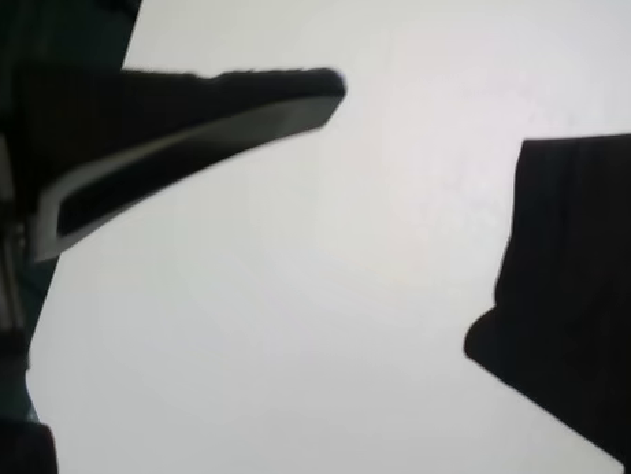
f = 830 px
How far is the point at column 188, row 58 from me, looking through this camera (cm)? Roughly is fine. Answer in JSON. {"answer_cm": 50}
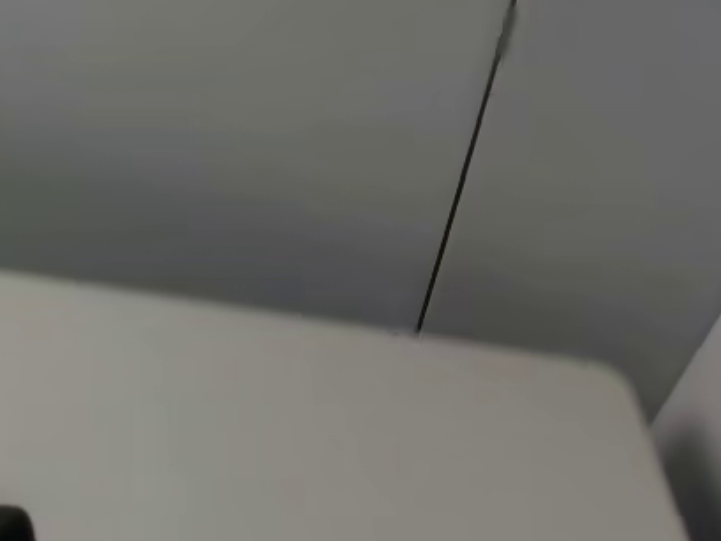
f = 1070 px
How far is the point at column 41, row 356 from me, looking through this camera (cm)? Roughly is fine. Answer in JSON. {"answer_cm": 65}
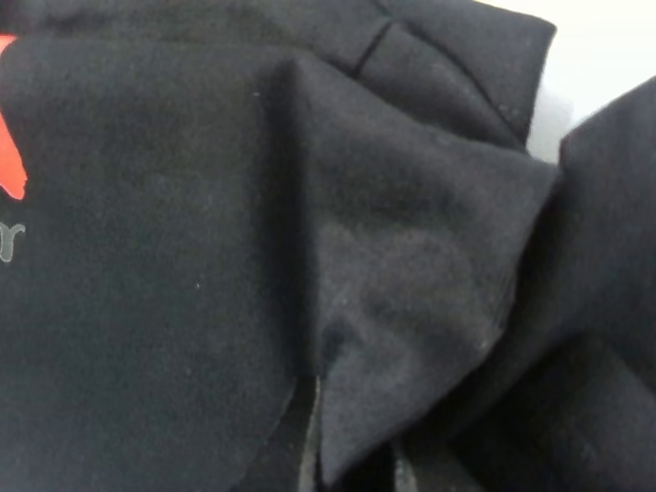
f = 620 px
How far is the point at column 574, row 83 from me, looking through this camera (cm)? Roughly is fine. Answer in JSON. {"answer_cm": 10}
